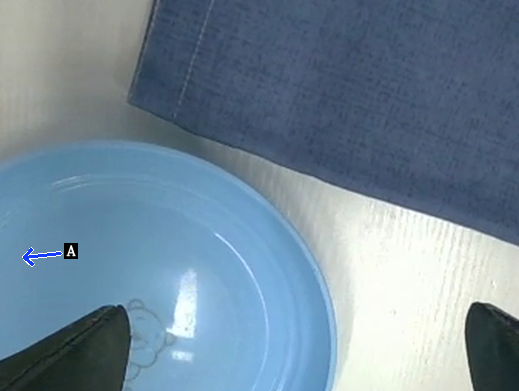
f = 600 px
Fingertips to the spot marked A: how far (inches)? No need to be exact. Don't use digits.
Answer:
seven inches
